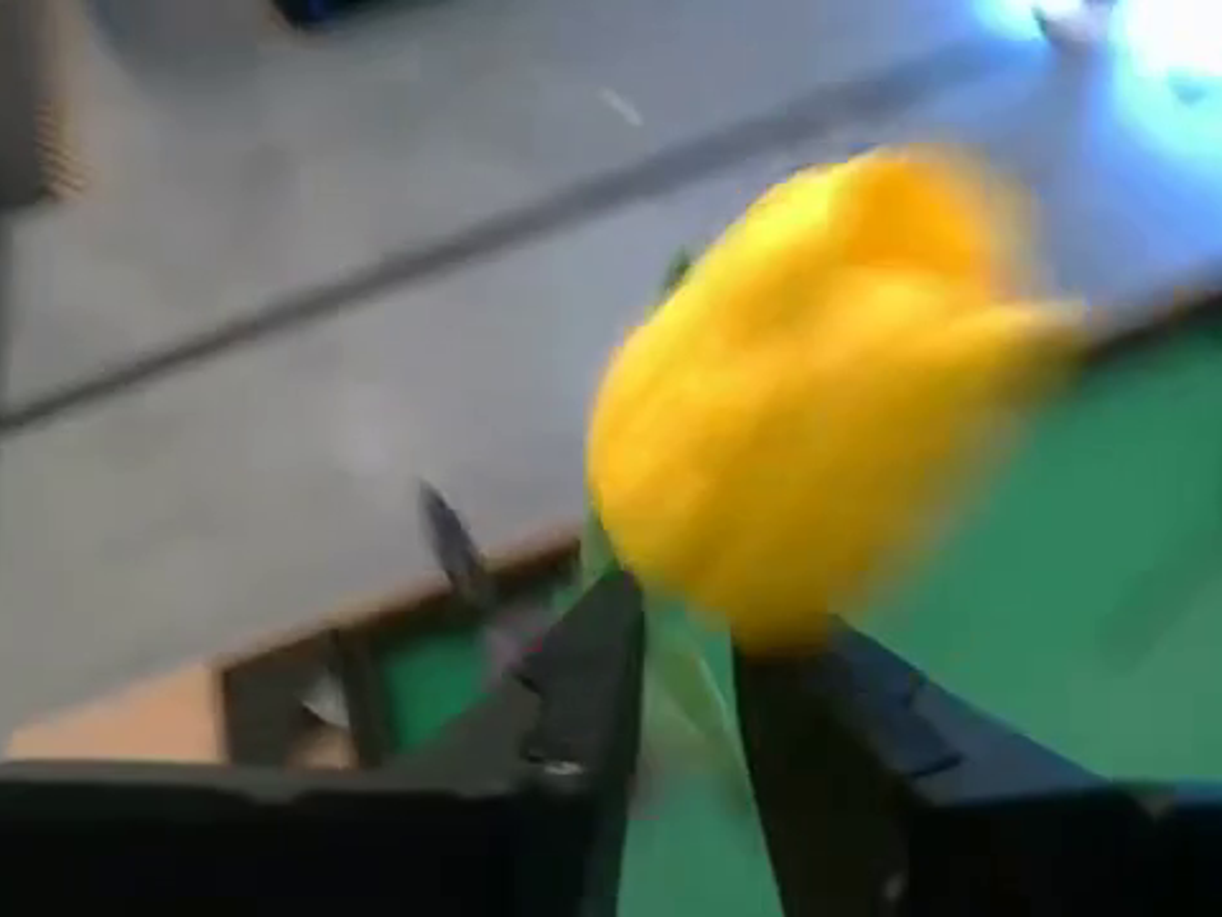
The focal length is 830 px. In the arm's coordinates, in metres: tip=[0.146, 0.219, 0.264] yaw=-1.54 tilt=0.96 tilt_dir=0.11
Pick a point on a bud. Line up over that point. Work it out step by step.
Bud: pixel (813, 419)
Spot straight below the gripper: (666, 610)
Error right in the picture ≈ 0.016 m
Error up in the picture ≈ 0.002 m
Picture right, in the arm's axes = (cos(yaw), sin(yaw)) = (cos(-1.54), sin(-1.54)) = (0.031, -1.000)
Picture up, in the arm's axes = (-sin(yaw), cos(yaw)) = (1.000, 0.031)
Move = error right · picture right + error up · picture up = 0.016 · (0.031, -1.000) + 0.002 · (1.000, 0.031) = (0.002, -0.016) m
Target = tip + move = (0.146, 0.219) + (0.002, -0.016) = (0.148, 0.203) m
Length of the move = √(0.002² + (-0.016)²) = 0.016 m
Already lined up (within 0.02 m)? 0.016 < 0.02, so yes
